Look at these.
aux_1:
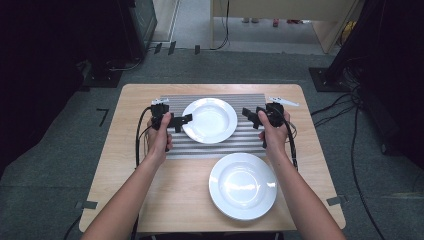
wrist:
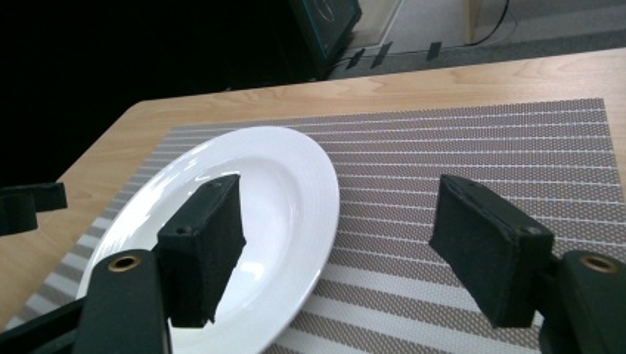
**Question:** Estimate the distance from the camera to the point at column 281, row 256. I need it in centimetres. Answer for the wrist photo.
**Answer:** 22.5 cm

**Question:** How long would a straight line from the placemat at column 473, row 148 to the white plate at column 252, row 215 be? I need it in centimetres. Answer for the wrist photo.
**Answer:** 17.7 cm

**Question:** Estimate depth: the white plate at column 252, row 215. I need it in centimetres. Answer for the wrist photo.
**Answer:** 26.4 cm

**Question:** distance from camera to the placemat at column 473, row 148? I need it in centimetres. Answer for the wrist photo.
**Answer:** 23.1 cm

